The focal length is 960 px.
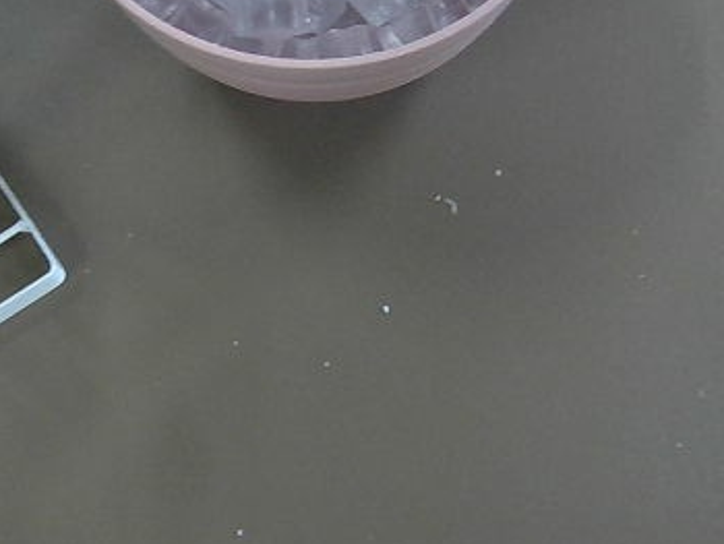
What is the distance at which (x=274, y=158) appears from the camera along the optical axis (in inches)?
16.84

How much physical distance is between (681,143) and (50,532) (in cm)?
31.6

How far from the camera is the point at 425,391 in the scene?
400 mm

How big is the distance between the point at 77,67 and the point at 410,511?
24.7cm

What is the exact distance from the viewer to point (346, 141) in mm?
431

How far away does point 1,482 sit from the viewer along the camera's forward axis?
385 mm

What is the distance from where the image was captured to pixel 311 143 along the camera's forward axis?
43.0 centimetres

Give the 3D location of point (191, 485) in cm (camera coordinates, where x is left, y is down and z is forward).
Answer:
(6.9, 8.7, 38.7)

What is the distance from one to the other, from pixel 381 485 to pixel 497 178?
14.3cm

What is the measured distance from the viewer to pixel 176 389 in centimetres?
39.8

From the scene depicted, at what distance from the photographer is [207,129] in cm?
43.1

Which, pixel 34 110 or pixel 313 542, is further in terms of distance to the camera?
pixel 34 110

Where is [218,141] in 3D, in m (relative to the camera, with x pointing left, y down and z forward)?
(0.064, -0.058, 0.429)

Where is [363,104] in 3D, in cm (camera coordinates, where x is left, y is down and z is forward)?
(0.0, -7.5, 43.6)

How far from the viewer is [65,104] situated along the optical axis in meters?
0.432

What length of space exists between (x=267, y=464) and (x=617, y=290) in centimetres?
16.5

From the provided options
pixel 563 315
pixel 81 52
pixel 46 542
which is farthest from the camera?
pixel 81 52

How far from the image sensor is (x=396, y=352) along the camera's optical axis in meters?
0.405

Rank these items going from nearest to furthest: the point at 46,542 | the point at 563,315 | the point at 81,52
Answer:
the point at 46,542 < the point at 563,315 < the point at 81,52

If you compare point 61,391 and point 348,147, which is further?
point 348,147

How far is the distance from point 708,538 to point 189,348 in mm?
224

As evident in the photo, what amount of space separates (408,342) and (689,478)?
0.126 metres
